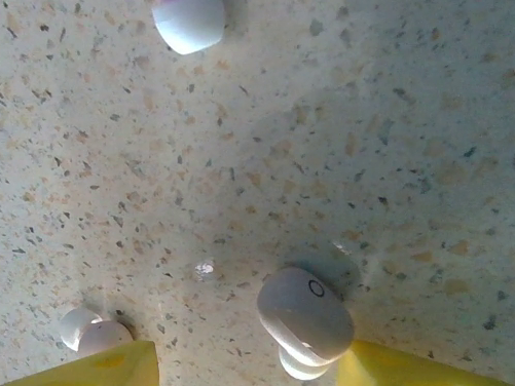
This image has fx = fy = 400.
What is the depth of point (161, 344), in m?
0.12
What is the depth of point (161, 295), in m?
0.11
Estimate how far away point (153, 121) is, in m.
0.09
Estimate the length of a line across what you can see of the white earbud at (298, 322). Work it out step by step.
Actual span ≈ 1.7 cm
Edges: (272, 336), (341, 302)
Apparent span = √((341 - 272)² + (336 - 302)²) = 77 px
